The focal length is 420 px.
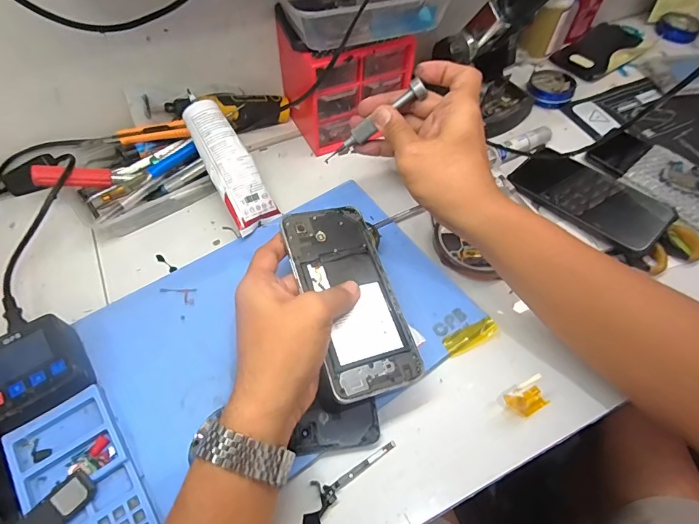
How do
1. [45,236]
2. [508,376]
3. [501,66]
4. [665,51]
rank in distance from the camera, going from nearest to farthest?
[508,376] → [45,236] → [501,66] → [665,51]

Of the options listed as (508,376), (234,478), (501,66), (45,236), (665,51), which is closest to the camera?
(234,478)

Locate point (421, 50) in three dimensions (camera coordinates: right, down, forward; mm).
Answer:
(111, -324, 644)

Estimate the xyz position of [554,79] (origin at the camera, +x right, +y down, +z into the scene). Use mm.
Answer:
(295, -262, 604)

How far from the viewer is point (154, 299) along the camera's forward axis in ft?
1.289

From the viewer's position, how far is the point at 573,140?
559 millimetres

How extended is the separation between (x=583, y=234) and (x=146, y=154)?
490 millimetres

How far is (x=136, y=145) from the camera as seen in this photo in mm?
466

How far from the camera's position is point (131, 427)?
1.077 feet

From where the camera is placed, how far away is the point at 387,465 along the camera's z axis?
32.6 centimetres

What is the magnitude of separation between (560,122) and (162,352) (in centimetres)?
56.2

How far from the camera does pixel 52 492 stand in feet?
0.980

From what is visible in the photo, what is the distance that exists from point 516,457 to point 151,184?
17.35 inches

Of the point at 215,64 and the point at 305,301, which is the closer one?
the point at 305,301

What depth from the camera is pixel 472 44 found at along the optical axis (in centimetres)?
49.7

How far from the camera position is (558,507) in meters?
0.915

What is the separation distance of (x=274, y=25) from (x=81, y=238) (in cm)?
31.5

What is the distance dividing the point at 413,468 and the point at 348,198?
0.280 m

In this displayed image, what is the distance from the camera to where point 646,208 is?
45.0cm

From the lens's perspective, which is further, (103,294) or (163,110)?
(163,110)

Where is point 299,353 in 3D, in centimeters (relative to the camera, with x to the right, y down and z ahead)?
(-3.2, 6.0, 27.1)

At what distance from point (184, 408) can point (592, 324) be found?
329 mm

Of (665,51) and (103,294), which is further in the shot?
(665,51)
